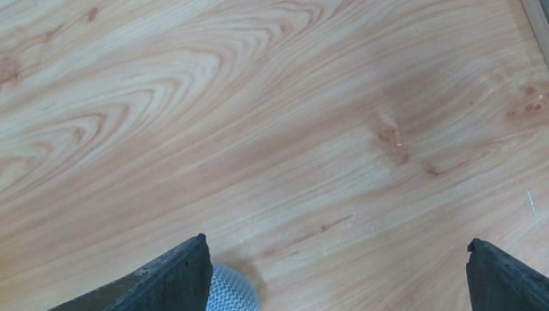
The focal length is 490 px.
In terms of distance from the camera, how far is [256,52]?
1.057ft

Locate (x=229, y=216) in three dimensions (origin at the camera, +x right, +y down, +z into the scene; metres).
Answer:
(-0.028, 0.039, 0.317)

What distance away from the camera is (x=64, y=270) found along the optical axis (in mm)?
335

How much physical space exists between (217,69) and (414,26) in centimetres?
12.7

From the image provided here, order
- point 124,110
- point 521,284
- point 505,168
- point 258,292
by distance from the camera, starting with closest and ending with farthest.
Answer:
1. point 521,284
2. point 505,168
3. point 258,292
4. point 124,110

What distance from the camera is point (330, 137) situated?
0.31m

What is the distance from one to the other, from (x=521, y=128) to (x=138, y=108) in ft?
0.80

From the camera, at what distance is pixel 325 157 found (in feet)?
1.01

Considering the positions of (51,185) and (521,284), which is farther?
(51,185)

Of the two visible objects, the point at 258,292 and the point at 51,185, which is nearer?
the point at 258,292

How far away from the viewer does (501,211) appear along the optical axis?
0.938ft

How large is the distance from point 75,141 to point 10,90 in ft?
0.18

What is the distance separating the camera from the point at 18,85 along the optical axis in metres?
0.35

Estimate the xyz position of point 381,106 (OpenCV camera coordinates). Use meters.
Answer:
(0.067, -0.031, 0.305)

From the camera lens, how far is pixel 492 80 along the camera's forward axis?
0.962ft

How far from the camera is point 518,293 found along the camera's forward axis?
0.10m

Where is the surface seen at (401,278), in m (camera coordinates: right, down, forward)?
(0.079, 0.077, 0.294)

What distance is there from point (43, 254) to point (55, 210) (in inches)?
1.18

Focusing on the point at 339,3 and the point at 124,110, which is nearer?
the point at 339,3

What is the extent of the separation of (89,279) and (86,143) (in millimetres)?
88

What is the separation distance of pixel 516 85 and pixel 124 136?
250 mm

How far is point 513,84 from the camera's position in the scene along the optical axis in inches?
11.44

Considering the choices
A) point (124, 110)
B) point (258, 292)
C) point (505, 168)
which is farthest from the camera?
point (124, 110)
